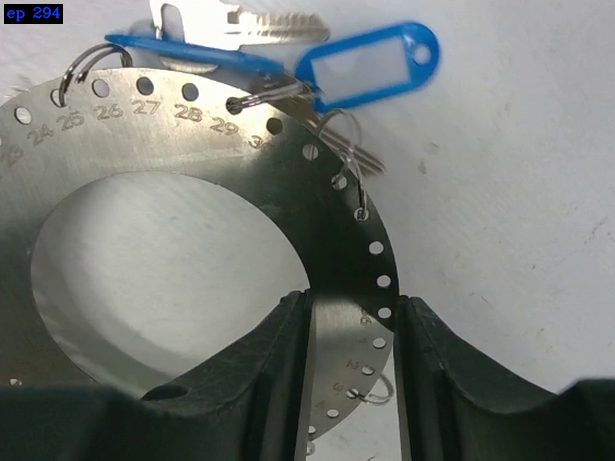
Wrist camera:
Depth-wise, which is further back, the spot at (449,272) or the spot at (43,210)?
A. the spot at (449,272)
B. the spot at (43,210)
A.
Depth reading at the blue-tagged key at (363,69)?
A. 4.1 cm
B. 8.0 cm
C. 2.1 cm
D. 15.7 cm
D.
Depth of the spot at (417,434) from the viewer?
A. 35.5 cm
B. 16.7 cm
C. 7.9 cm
C.
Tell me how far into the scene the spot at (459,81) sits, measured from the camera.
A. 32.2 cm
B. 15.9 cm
B.
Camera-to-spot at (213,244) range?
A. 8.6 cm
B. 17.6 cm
B.
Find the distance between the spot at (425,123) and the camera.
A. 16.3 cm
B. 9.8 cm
A.
